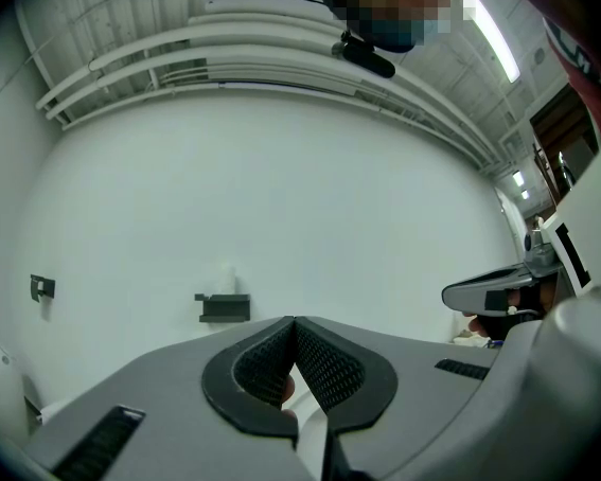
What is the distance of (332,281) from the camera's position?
625 millimetres

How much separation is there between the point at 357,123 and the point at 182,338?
183.6cm

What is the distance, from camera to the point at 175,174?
0.627 metres

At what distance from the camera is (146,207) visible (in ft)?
1.757

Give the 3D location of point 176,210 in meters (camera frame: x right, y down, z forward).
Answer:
(-0.531, -0.130, 0.570)

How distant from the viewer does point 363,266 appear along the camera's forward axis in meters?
0.683

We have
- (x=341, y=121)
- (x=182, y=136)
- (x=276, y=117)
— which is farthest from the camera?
(x=341, y=121)

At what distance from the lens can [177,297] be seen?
0.463 metres

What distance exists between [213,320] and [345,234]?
625mm

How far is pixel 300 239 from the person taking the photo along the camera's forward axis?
65.8cm

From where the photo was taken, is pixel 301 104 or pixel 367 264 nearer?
pixel 367 264

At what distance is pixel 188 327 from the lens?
437mm

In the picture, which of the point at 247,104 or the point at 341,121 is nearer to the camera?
the point at 247,104

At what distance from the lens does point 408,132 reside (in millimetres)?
1423

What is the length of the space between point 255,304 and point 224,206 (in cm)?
42.5

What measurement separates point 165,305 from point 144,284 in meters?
0.125

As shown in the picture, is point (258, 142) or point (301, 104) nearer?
point (258, 142)

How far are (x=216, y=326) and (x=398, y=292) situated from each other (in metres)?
0.773

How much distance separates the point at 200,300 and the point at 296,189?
62.5 centimetres

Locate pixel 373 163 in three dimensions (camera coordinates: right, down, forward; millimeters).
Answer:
(512, -530, 1002)

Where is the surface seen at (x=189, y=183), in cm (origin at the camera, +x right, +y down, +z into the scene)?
(-51.9, -26.8, 62.8)

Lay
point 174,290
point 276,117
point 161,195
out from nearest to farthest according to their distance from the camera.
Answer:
point 174,290, point 161,195, point 276,117

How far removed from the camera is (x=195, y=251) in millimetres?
536
